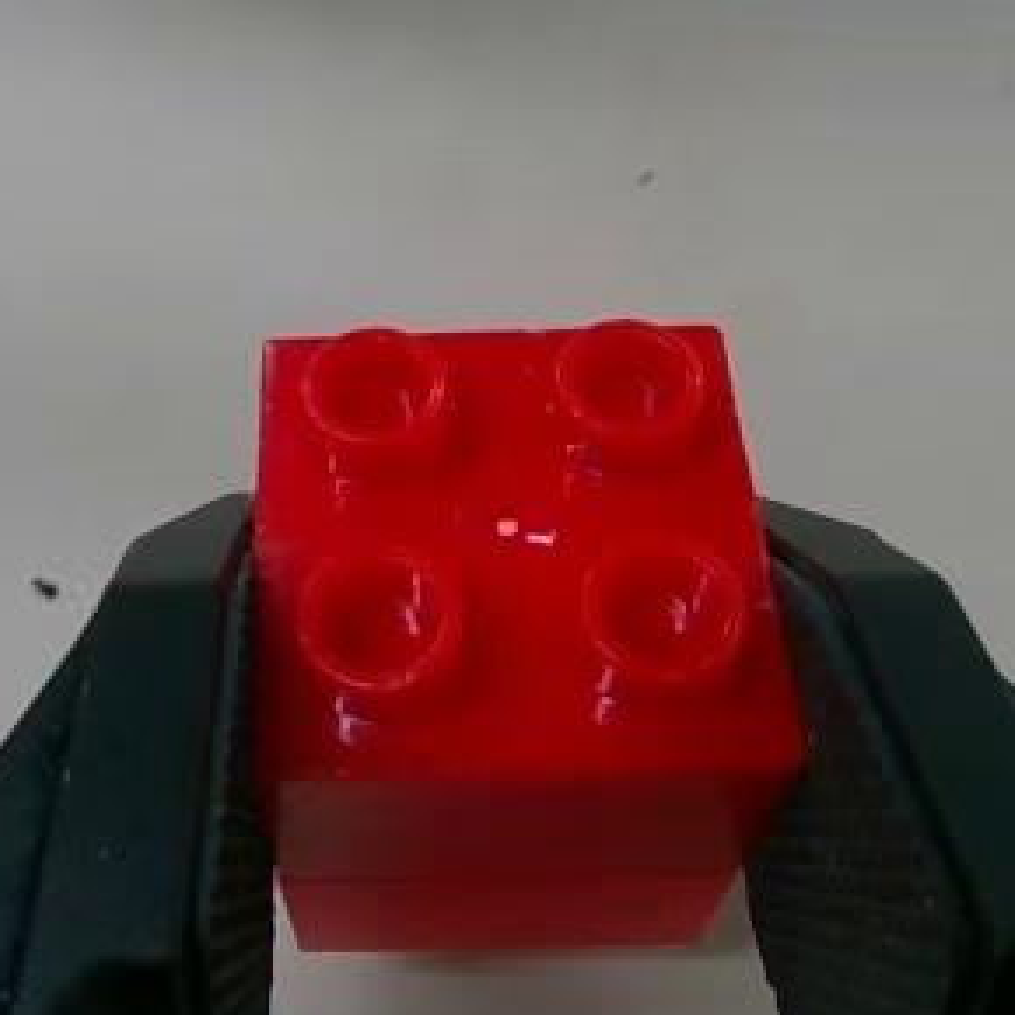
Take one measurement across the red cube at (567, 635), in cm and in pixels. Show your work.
True size ≈ 2.9 cm
Opposite edges: (266, 648), (780, 627)
Size in pixels = √((780 − 266)² + (648 − 627)²) = 514 px
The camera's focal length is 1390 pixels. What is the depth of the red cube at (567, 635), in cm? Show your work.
Depth = focal length × true size ÷ size in pixels = 1390 × 2.9 ÷ 514 = 7.8 cm
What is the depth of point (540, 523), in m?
0.082
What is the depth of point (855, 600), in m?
0.076
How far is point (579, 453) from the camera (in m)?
0.084
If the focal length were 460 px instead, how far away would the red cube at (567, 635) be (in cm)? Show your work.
Depth = focal length × true size ÷ size in pixels = 460 × 2.9 ÷ 514 = 2.6 cm
